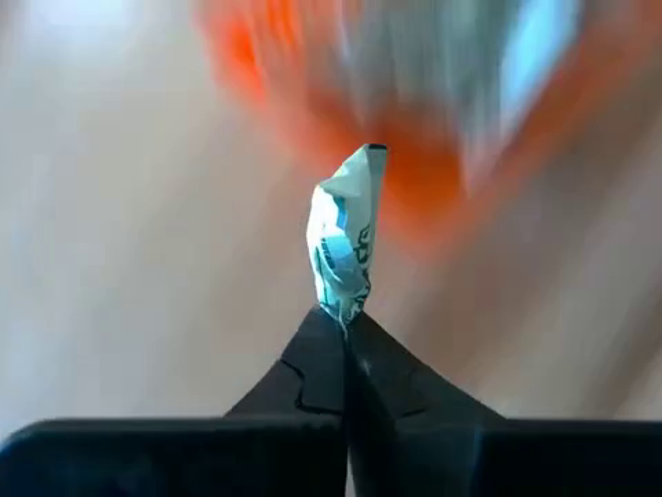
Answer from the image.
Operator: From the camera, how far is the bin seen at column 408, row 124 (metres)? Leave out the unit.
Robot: 0.195
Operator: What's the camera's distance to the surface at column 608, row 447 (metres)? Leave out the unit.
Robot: 0.037
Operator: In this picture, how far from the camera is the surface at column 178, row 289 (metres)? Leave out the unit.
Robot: 0.206
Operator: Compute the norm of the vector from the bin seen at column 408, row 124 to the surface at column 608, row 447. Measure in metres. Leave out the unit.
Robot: 0.173
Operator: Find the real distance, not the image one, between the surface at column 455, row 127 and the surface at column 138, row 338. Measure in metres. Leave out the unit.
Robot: 0.172
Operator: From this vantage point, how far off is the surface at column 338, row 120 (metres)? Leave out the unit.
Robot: 0.200
